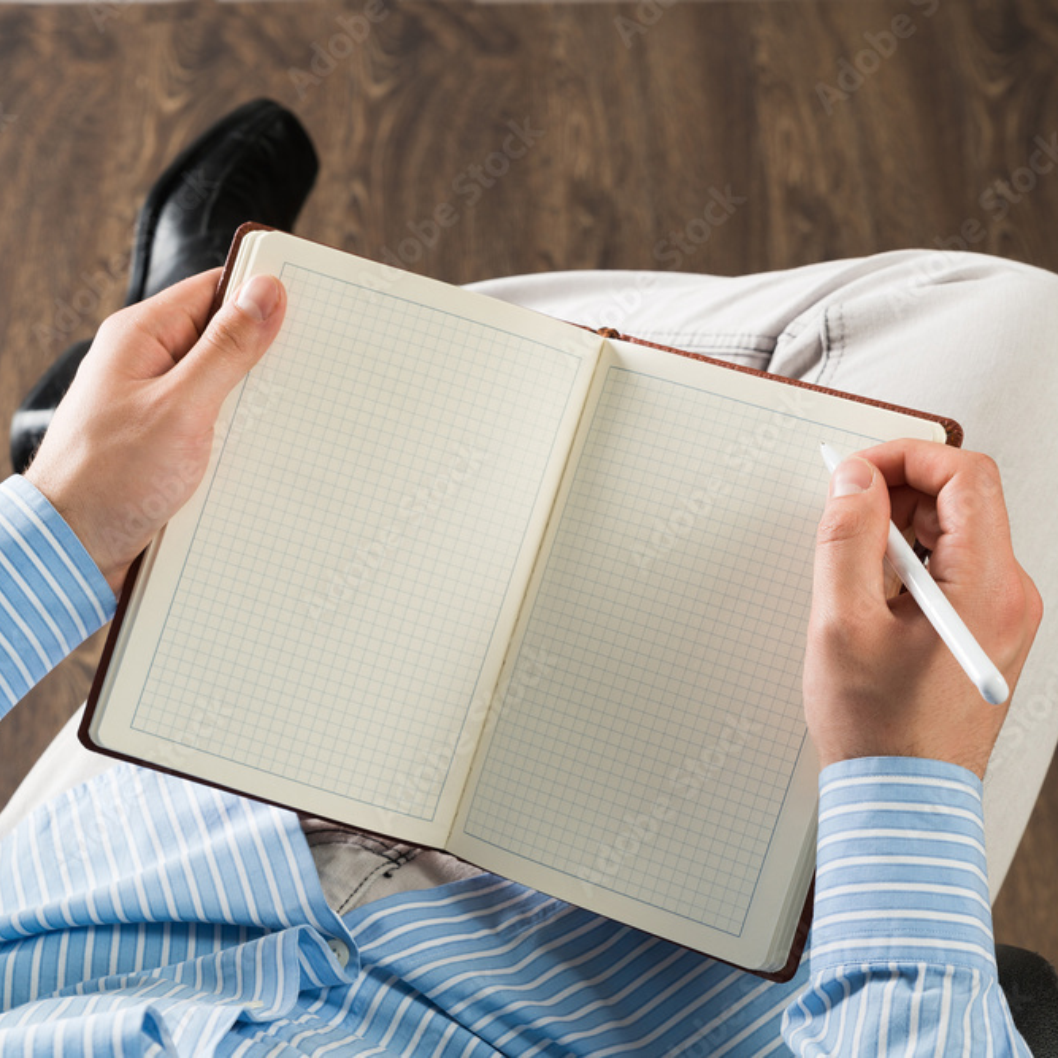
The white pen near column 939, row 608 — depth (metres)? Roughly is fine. 0.47 metres
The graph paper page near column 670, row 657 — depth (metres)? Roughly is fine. 0.53 metres
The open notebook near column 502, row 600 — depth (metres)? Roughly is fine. 0.54 metres
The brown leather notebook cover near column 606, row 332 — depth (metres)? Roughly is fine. 0.54 metres
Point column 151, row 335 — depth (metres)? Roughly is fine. 0.54 metres
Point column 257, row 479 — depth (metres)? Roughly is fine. 0.53 metres
